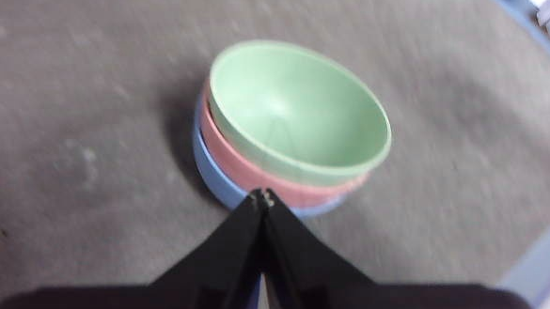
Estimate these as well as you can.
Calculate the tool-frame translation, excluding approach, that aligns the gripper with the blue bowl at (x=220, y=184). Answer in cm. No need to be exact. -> Aligning the claw with the blue bowl at (x=220, y=184) in the gripper frame takes 3 cm left and 9 cm down.
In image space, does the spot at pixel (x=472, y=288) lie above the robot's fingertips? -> No.
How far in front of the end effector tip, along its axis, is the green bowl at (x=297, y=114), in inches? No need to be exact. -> 11 in from the fingertips.
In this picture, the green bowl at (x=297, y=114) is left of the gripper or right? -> Should be right.
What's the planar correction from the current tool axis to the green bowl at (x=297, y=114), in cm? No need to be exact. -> It's 4 cm right and 7 cm down in the gripper's frame.
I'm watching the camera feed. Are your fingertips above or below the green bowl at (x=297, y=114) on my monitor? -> The fingertips appear below the green bowl at (x=297, y=114) in the frame.
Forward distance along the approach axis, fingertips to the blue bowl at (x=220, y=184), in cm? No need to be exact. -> 17 cm from the fingertips.
